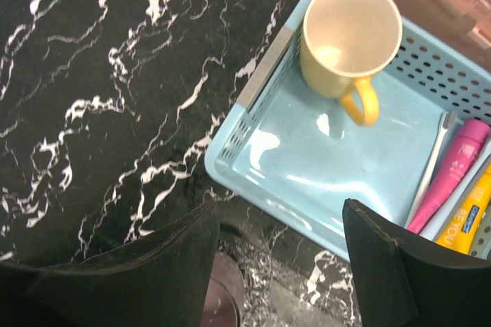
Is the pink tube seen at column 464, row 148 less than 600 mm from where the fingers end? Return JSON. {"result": true}
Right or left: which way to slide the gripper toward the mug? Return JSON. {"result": "right"}
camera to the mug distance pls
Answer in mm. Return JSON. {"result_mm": 285}
